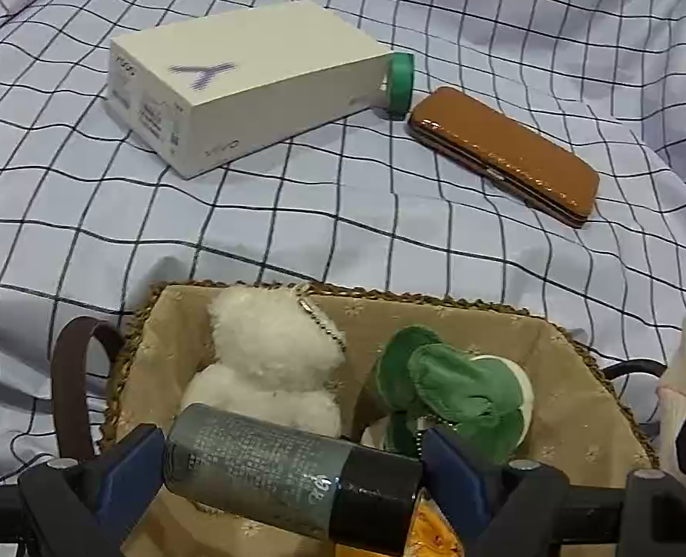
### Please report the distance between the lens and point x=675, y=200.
Roughly 16.8 inches.

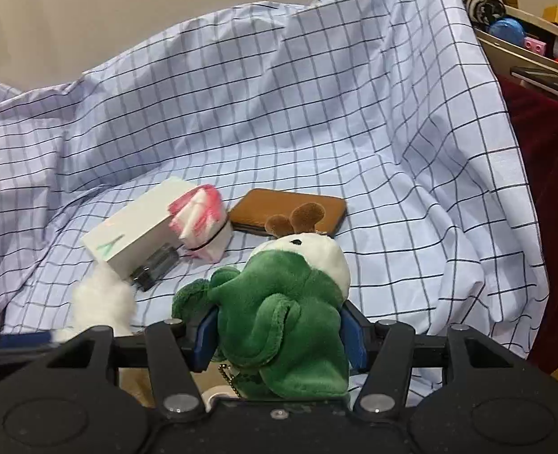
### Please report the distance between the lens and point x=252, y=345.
Roughly 4.2 inches.

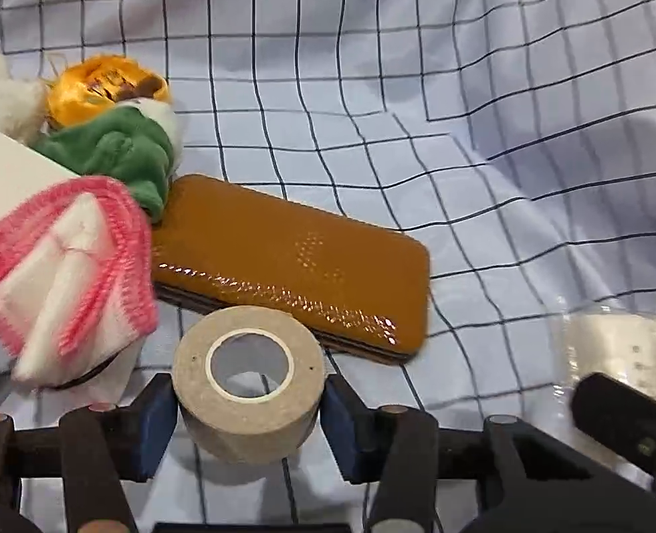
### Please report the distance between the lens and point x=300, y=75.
Roughly 15.5 inches.

